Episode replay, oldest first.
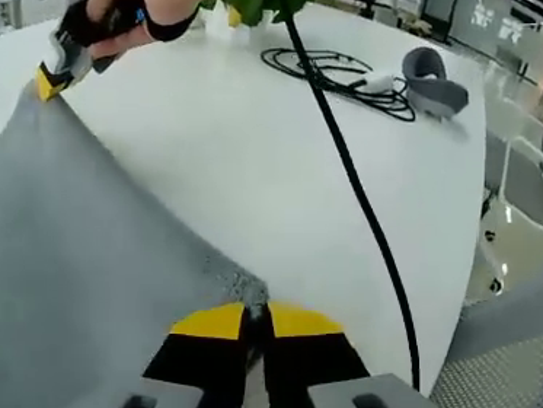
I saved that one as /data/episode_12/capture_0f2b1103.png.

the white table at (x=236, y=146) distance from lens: 32.3 centimeters
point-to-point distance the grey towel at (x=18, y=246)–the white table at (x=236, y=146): 23.5 centimeters
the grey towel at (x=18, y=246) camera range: 16.8 centimeters
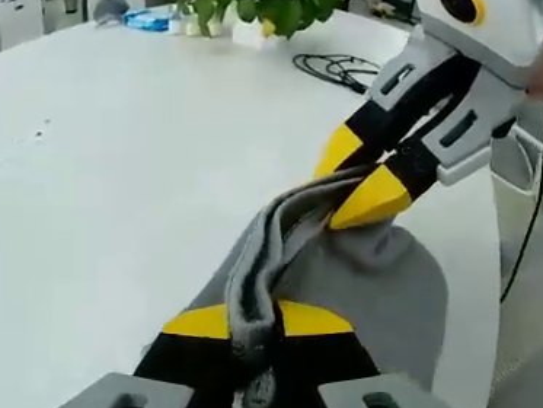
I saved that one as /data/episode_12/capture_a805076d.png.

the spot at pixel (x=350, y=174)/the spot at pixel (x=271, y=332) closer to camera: the spot at pixel (x=271, y=332)
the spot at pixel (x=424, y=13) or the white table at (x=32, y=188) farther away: the white table at (x=32, y=188)
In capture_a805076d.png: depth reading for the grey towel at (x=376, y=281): 24.9 centimeters
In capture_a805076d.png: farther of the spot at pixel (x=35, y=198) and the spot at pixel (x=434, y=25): the spot at pixel (x=35, y=198)
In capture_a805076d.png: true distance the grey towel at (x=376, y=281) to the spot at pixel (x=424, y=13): 20.7 centimeters
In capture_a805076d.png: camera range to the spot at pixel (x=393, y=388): 5.8 centimeters
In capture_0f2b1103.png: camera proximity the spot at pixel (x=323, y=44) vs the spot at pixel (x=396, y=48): the spot at pixel (x=323, y=44)
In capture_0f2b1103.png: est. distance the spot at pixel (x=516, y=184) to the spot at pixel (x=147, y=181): 125.2 centimeters
